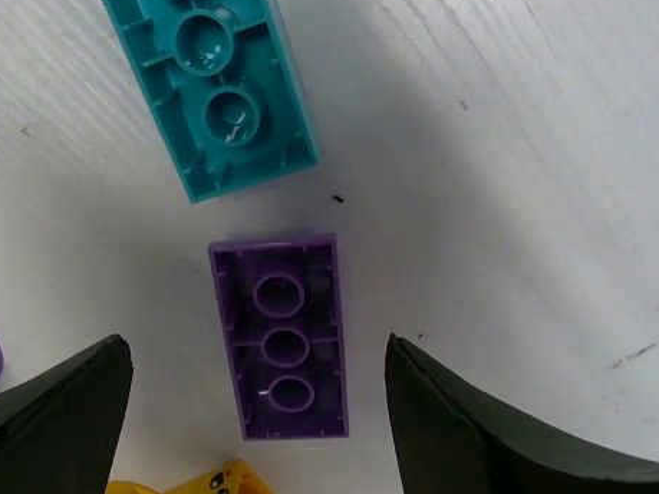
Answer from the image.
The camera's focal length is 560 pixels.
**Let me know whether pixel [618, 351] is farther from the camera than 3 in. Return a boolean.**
True

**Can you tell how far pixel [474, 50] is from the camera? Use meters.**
Close to 0.140 m.

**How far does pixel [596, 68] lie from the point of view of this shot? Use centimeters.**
Its depth is about 14.3 cm.

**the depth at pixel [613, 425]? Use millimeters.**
Looks like 191 mm.

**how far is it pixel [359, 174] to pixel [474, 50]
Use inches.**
I'd say 1.6 in.

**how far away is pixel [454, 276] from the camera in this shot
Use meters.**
Close to 0.166 m.

